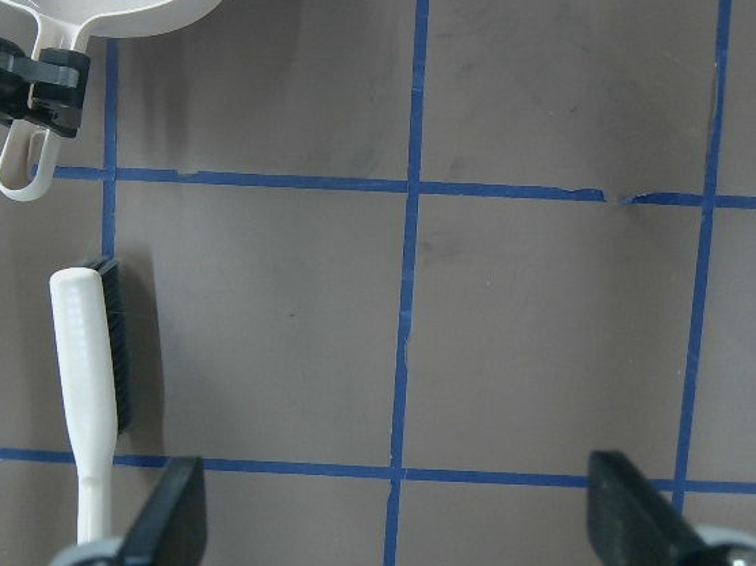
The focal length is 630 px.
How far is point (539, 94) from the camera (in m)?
0.496
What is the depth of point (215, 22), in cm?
49.3
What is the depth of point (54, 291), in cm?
45.7
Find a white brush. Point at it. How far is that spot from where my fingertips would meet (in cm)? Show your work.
Where the fingertips would meet: pixel (394, 471), depth ≈ 16.0 cm
White brush: pixel (76, 287), depth ≈ 45.5 cm
Forward = object depth - fingertip depth = 45.5 - 16.0 = 29.5 cm
Right of the fingertips ≈ -21.0 cm
Down from the fingertips ≈ -2.3 cm
Distance = √(forward² + right² + down²) = √(29.5² + (-21.0)² + (-2.3)²) = 36.3 cm
